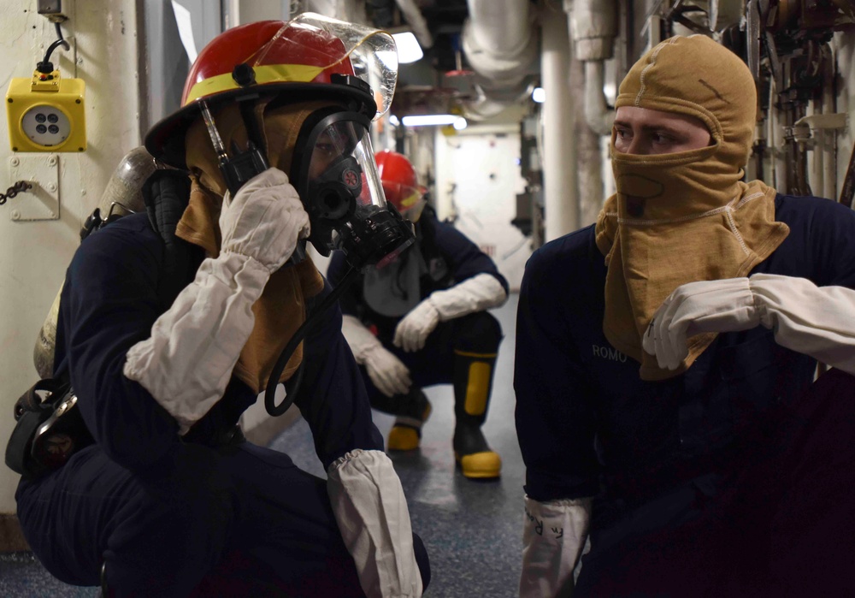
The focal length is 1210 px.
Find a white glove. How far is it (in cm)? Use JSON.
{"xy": [218, 302], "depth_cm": 150.3}
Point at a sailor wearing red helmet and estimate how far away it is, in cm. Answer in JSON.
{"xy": [427, 324], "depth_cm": 316.2}
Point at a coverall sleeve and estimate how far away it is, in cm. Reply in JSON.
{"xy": [106, 340], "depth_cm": 152.9}
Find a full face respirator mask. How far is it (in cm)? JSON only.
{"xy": [345, 191], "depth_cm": 163.4}
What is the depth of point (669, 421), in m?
1.768
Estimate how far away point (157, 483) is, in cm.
159.0
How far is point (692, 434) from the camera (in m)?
1.740
